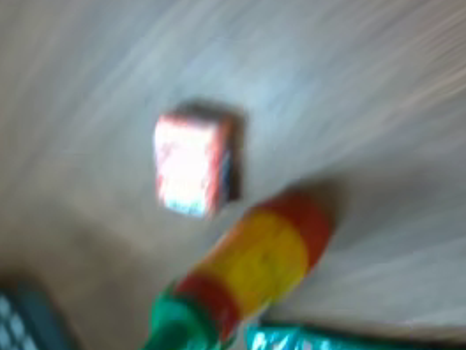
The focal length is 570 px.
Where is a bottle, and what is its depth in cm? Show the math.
Pixel: (263, 257)
Edge pixels: (203, 260), (254, 314)
Apparent size = √((254 - 203)² + (314 - 260)²) = 74 px
Real size ≈ 4.4 cm
Depth = focal length · real size / apparent size = 570 · 4.4 / 74 = 33.9 cm
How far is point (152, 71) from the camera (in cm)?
45.0
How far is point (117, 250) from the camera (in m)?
0.574
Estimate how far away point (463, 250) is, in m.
0.360
